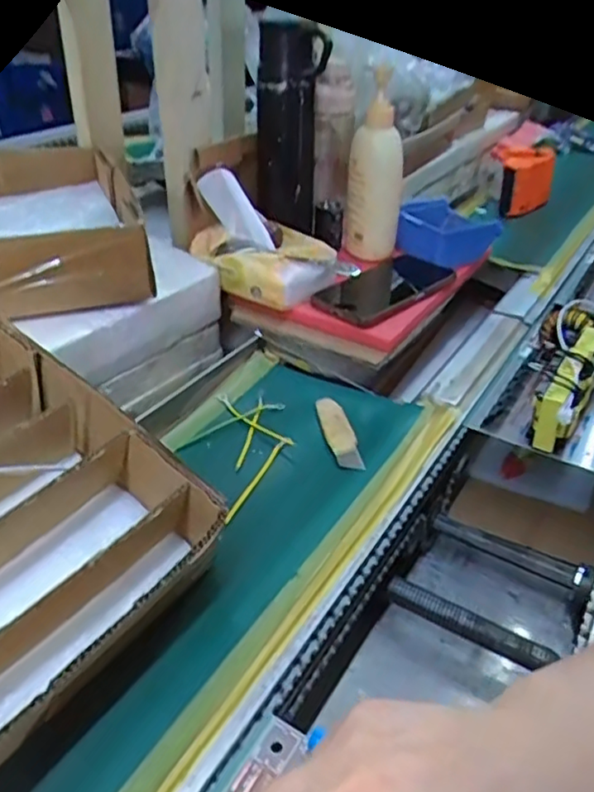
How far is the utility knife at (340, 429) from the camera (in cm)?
50.3
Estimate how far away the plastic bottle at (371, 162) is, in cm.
70.1
